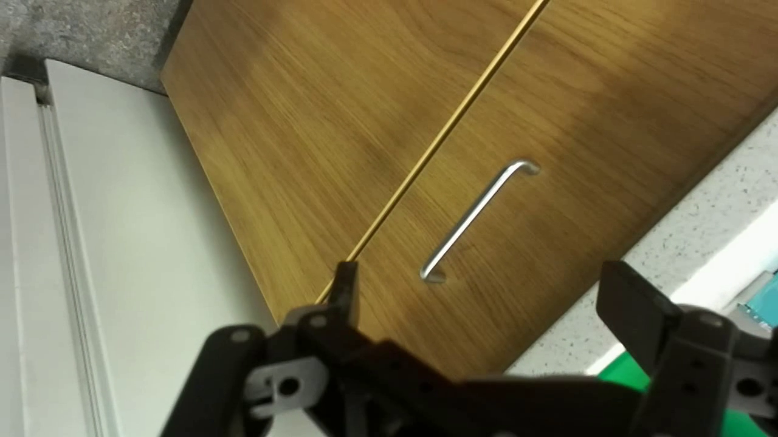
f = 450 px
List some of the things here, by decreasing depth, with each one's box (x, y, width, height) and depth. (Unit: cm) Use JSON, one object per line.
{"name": "wooden cabinet", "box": [162, 0, 370, 319], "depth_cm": 46.2}
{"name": "wooden cabinet", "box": [357, 0, 421, 378], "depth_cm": 26.6}

